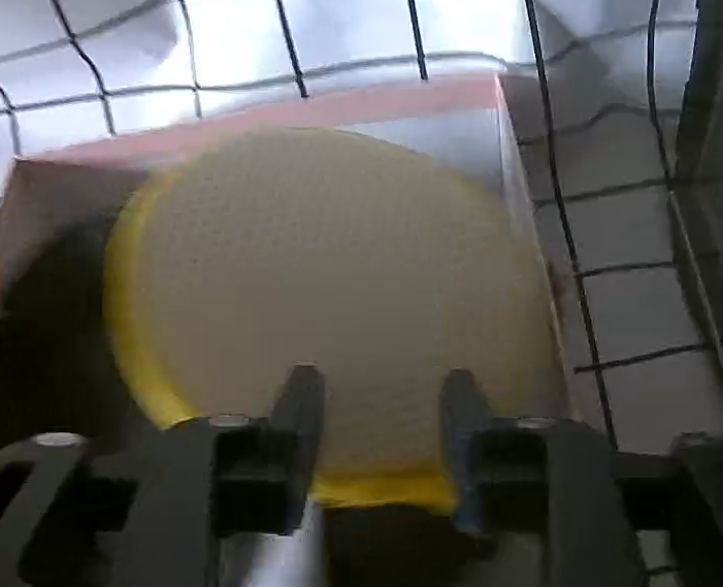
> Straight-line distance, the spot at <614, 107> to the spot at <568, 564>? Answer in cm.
around 25.9 centimetres
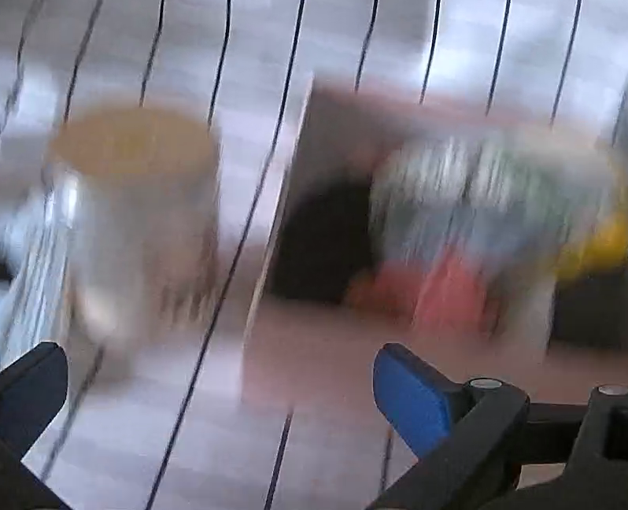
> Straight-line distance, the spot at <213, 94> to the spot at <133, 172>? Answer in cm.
around 18.8 centimetres
